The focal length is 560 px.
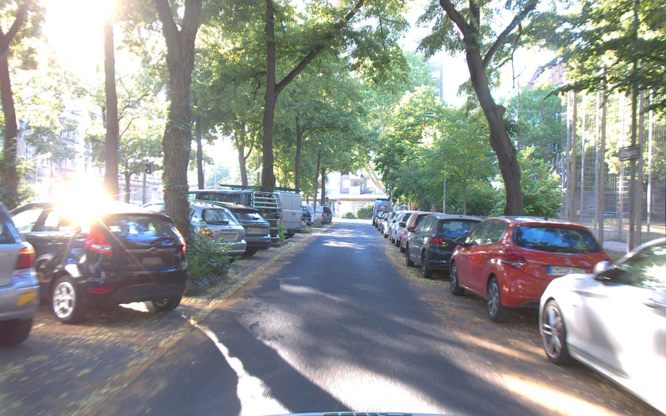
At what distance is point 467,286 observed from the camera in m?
9.77

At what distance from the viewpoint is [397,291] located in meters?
10.5

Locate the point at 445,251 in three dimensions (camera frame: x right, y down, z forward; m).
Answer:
(2.38, 0.99, 12.43)

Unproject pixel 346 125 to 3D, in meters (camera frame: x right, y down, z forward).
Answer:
(0.51, -4.63, 34.26)

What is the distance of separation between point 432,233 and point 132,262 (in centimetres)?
760

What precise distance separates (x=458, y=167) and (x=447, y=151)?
1725 mm

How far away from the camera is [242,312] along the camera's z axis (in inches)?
320

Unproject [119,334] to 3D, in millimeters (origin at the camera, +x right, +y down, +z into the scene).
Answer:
(-2550, 1444, 6533)

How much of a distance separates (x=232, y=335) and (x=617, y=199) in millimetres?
15953

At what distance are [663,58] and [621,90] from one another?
154 centimetres

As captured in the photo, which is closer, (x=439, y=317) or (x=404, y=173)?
(x=439, y=317)

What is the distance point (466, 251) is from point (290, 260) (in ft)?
24.9

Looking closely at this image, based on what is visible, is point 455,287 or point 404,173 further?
point 404,173

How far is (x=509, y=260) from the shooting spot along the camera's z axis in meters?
7.75

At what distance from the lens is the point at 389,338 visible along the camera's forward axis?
6605mm

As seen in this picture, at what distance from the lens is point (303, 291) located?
1032cm

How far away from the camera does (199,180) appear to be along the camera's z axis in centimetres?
3232

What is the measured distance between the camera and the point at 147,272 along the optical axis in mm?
7160

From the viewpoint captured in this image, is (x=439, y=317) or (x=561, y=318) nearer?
(x=561, y=318)

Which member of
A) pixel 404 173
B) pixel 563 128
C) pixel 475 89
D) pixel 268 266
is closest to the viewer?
pixel 268 266

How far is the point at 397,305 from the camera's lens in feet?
29.0

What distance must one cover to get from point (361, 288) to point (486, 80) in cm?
1372

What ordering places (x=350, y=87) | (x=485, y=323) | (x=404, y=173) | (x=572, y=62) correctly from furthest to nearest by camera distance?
(x=404, y=173) → (x=350, y=87) → (x=572, y=62) → (x=485, y=323)
